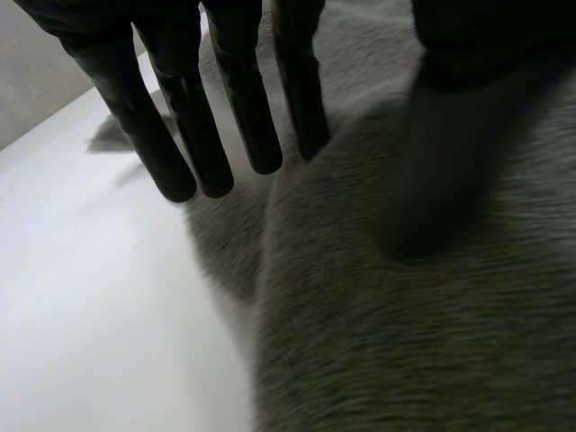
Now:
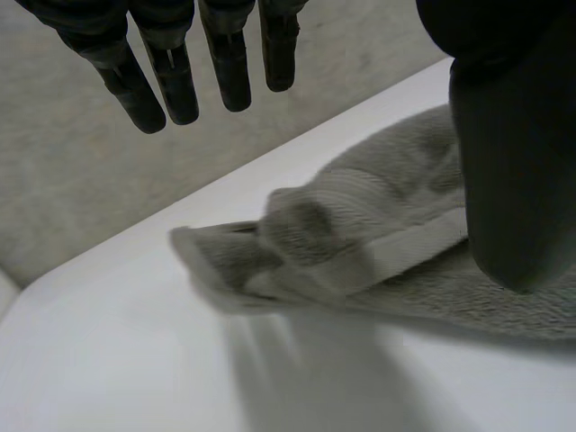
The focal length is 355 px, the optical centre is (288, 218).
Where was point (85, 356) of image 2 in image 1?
[71, 186]
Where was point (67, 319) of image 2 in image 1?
[41, 172]
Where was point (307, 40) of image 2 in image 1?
out of view
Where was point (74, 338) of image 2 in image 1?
[54, 181]
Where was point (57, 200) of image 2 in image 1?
out of view
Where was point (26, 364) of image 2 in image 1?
[15, 207]
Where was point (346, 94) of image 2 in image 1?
out of view
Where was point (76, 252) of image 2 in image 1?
[26, 127]
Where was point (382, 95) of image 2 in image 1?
out of view
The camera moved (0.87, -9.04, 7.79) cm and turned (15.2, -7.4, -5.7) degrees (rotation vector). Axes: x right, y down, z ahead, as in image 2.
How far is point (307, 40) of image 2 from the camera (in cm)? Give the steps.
In image 1: out of view, so can't triangulate
Depth by eye ≈ 65.2 cm
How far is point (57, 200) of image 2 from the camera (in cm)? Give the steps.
In image 1: out of view, so can't triangulate
Depth by eye ≈ 61.1 cm
